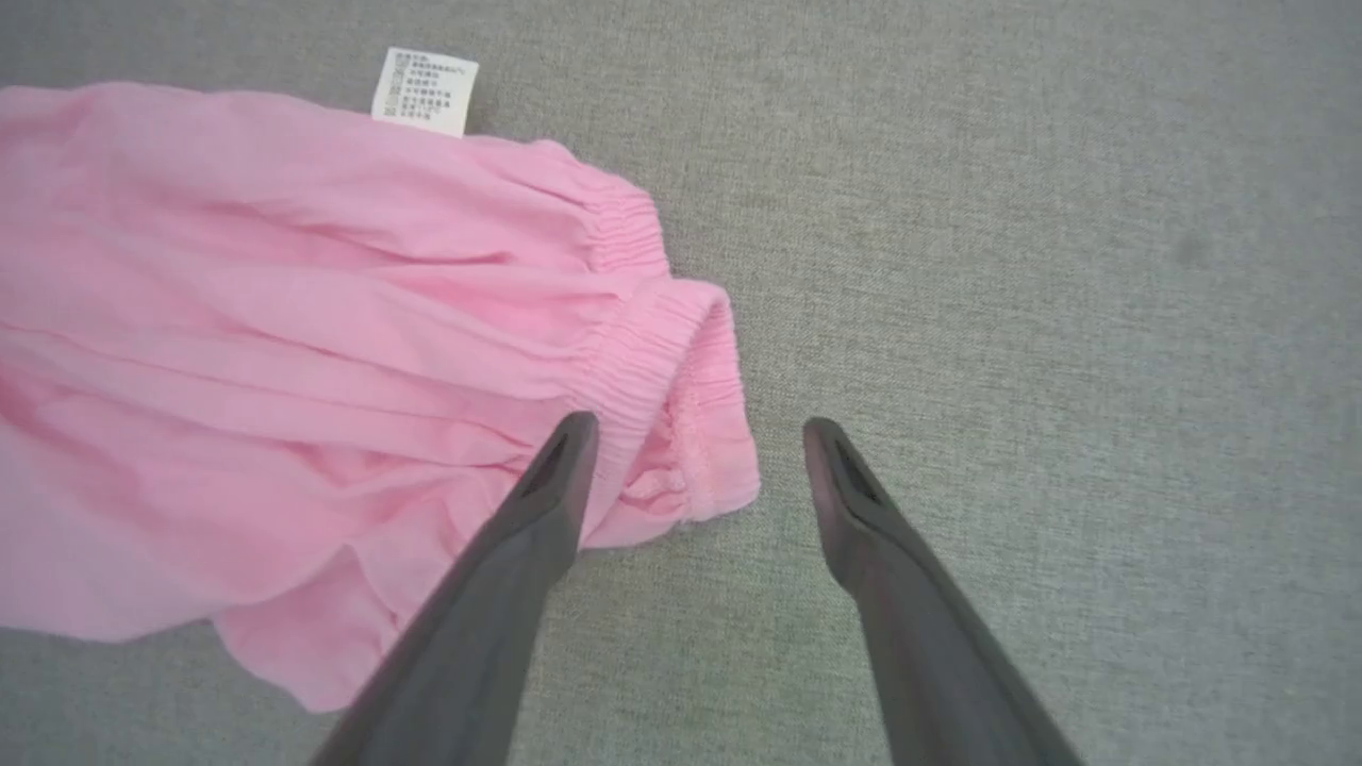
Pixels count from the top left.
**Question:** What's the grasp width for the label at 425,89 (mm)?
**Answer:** 26 millimetres

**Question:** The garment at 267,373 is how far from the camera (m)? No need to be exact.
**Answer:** 0.13 metres

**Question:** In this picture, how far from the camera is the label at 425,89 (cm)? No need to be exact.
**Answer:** 14 centimetres

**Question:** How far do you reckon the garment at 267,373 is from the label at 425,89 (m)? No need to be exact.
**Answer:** 0.09 metres

